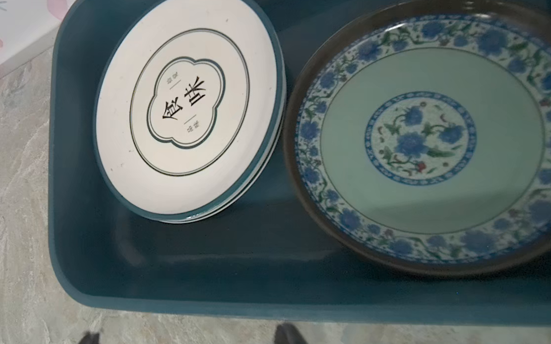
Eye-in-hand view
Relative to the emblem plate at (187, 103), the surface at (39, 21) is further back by 0.106 meters.
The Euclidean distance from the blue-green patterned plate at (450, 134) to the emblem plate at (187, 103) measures 0.176 meters.
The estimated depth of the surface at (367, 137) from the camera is 0.237 meters.
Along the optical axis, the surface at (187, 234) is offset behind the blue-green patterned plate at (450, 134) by 0.049 meters.
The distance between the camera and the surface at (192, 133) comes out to 0.261 meters.
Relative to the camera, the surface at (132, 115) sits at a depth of 0.277 meters.
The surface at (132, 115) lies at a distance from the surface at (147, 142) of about 0.030 meters.
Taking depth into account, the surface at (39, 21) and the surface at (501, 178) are 0.487 meters apart.
